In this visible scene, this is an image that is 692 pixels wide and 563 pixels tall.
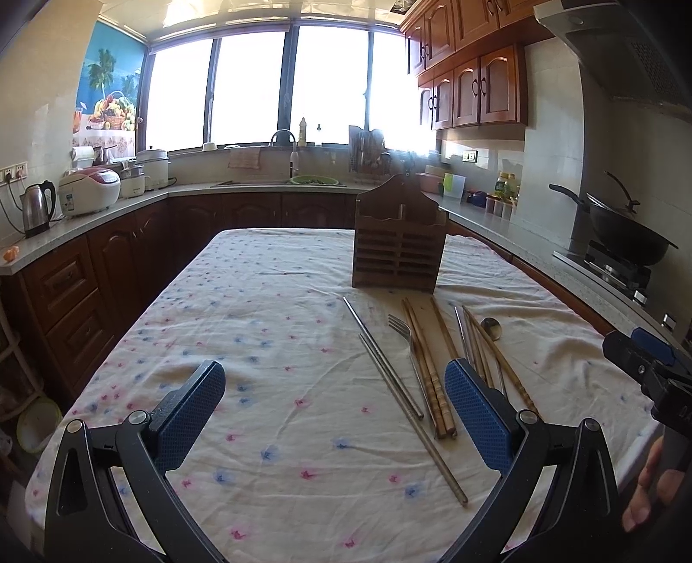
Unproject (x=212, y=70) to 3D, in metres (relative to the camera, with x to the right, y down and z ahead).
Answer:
(-1.013, -1.796, 1.537)

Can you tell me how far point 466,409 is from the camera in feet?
0.274

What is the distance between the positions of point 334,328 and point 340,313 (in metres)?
0.036

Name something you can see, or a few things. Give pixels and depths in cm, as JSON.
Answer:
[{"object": "floral tablecloth", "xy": [242, 329], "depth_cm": 30.9}]

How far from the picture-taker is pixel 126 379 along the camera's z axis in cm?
20.2

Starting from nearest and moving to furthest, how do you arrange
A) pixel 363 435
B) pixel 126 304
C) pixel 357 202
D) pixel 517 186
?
1. pixel 363 435
2. pixel 357 202
3. pixel 126 304
4. pixel 517 186

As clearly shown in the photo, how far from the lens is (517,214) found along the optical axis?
93.6 cm

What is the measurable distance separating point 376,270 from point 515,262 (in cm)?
48.3

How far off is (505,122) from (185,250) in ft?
6.167

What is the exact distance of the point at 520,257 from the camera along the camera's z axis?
58.7 centimetres

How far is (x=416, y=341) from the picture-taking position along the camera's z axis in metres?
0.309

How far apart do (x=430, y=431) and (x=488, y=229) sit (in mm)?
746

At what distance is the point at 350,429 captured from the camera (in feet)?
0.640

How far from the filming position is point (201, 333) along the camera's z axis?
0.959 ft

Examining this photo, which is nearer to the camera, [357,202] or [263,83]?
[357,202]

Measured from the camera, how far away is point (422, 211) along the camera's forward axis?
0.430m

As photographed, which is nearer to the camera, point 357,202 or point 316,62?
point 357,202

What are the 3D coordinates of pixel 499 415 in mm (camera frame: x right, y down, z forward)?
(52, 41, 64)
